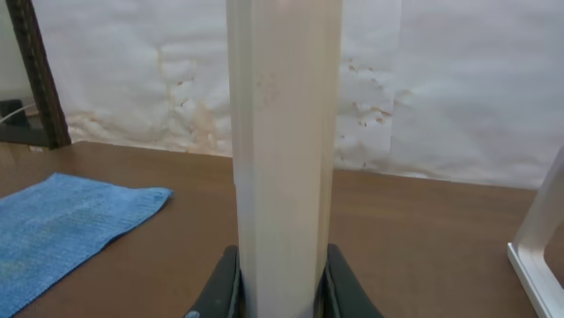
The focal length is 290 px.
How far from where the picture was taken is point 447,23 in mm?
414

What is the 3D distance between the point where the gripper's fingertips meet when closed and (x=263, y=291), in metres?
0.027

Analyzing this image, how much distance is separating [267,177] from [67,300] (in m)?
0.337

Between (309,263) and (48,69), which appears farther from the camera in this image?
(48,69)

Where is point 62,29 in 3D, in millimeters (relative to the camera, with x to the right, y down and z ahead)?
(-535, -321, 701)

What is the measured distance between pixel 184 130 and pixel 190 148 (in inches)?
1.74

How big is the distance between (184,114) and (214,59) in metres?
0.145

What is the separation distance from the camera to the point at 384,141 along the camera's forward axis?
0.498 meters

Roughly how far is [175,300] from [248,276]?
9.87 inches

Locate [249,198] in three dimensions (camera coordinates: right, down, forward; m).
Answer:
(-0.007, 0.008, 0.066)

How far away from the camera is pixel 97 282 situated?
0.309 metres

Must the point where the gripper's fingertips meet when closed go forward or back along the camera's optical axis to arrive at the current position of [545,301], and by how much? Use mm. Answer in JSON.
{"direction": "forward", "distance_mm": 145}

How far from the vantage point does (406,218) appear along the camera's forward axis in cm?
38.8

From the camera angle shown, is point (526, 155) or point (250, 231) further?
point (526, 155)

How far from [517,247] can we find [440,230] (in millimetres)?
78

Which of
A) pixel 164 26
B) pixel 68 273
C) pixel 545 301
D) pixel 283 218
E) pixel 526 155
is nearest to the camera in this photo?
pixel 283 218

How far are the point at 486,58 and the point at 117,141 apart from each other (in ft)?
2.634

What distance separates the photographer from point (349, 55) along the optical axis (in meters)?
0.475

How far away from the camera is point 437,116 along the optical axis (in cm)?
45.6

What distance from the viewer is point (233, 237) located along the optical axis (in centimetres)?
37.0

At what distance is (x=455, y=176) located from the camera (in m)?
0.475

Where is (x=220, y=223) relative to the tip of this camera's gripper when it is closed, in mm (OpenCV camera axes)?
(-83, 56, 299)

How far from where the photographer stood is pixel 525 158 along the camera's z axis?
0.431 meters

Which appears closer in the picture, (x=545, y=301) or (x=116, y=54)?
(x=545, y=301)

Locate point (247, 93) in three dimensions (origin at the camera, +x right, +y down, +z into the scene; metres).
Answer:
(-0.007, -0.014, 0.059)

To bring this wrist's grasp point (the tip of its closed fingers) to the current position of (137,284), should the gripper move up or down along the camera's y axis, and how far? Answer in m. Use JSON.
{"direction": "down", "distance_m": 0.100}

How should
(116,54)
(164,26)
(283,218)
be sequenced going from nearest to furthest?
(283,218) → (164,26) → (116,54)
